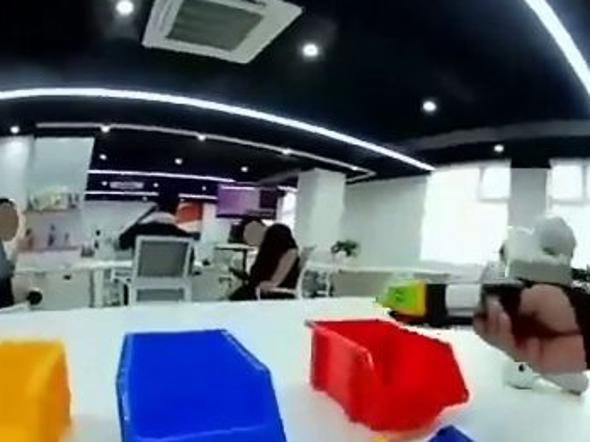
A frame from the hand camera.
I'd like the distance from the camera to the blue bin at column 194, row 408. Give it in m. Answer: About 0.31 m
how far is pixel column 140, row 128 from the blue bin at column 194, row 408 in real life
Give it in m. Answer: About 4.93 m
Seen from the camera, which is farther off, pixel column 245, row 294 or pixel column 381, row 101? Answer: Pixel column 381, row 101
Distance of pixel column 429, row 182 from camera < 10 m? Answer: Yes
